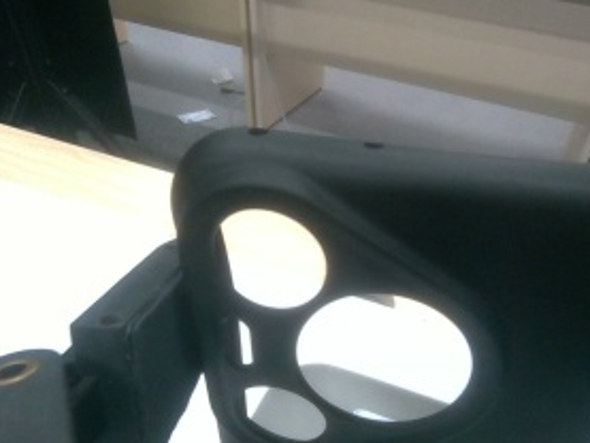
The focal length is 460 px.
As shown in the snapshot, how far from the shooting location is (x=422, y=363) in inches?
10.84

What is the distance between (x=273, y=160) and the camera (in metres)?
0.072

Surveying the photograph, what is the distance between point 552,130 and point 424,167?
2254 millimetres

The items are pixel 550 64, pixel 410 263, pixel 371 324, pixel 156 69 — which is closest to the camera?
pixel 410 263

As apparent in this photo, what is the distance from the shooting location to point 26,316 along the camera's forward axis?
314 mm

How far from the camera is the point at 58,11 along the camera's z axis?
133.3 centimetres

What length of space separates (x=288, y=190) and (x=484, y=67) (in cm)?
150.3

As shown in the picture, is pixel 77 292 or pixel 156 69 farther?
pixel 156 69

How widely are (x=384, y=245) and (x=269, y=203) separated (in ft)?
0.061

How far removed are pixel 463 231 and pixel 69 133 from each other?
167.4cm

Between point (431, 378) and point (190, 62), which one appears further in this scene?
point (190, 62)

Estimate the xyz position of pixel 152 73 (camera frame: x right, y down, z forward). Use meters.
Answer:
(-0.676, -0.714, 2.340)

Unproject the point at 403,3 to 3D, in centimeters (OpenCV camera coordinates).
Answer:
(32.8, -65.6, 136.0)

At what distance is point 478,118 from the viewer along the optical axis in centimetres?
206.1

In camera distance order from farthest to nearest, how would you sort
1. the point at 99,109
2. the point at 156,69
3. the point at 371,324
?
1. the point at 156,69
2. the point at 99,109
3. the point at 371,324

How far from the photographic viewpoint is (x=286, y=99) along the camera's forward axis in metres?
1.936

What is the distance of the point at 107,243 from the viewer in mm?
368

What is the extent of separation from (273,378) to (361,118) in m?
2.005

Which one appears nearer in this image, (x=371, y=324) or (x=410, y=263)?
(x=410, y=263)

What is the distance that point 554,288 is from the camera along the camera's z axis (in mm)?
69

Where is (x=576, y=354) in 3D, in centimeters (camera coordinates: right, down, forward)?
(4.8, 2.3, 7.3)

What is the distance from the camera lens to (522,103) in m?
1.388

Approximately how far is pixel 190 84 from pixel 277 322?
7.533ft
